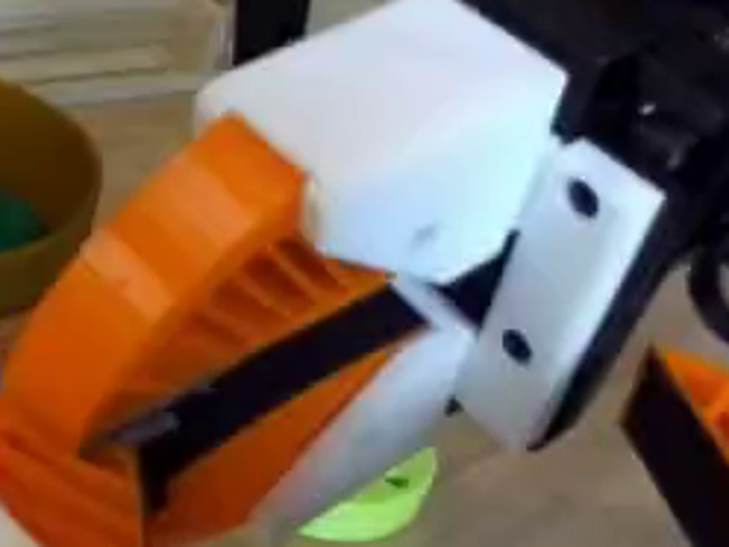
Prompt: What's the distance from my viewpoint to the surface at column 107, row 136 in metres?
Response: about 0.610 m

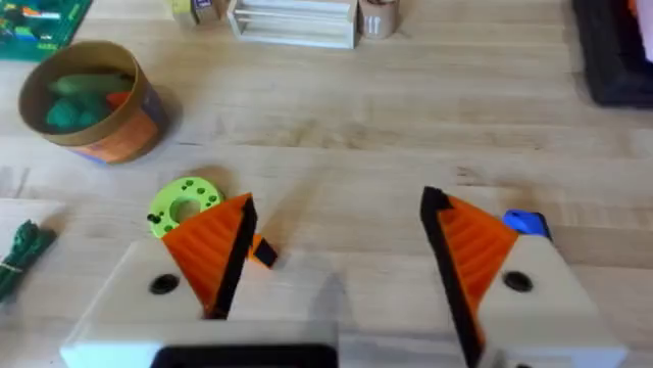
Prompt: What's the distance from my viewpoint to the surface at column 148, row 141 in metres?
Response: about 0.496 m

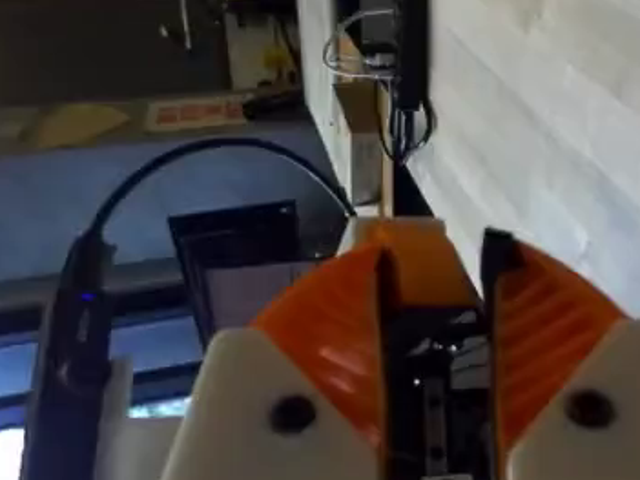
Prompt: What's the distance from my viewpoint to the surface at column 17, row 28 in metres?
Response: about 4.086 m

